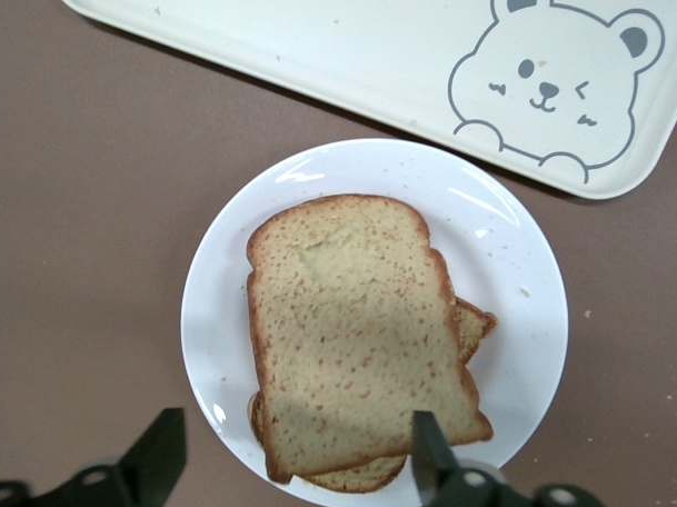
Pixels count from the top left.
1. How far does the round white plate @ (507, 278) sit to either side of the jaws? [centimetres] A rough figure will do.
right 12 cm
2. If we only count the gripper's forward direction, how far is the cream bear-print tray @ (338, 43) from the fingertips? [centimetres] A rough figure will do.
~12 cm
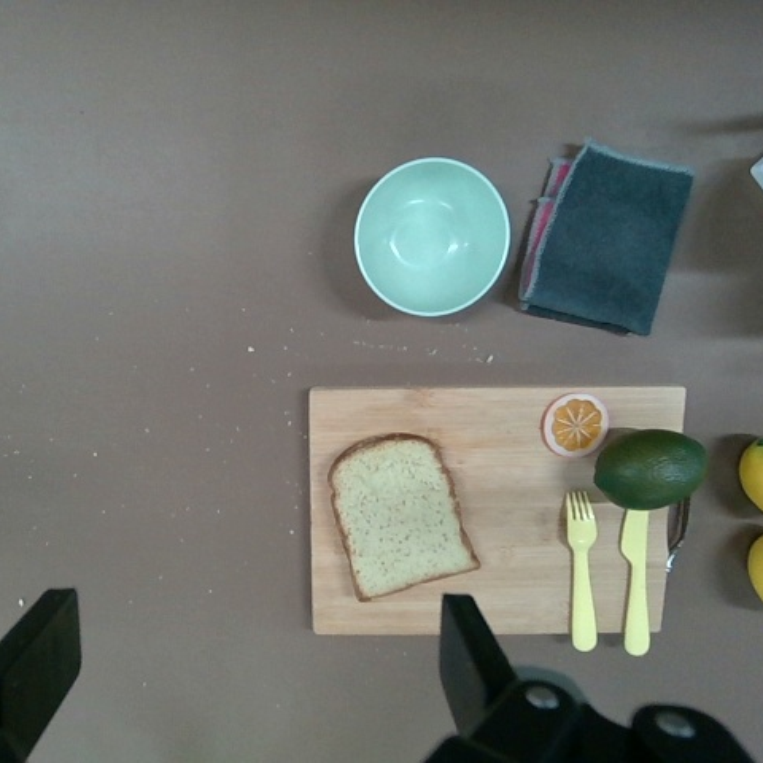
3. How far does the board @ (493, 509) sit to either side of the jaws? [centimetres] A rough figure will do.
right 18 cm
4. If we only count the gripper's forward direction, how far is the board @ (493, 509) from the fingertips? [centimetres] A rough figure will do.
~38 cm
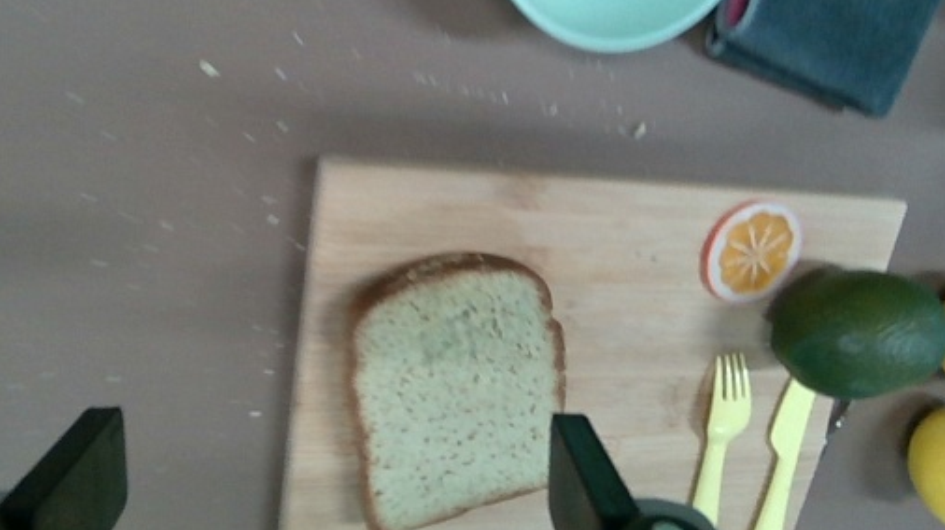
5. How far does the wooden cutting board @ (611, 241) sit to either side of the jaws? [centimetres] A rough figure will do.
right 12 cm
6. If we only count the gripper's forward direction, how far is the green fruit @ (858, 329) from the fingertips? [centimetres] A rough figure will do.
~18 cm
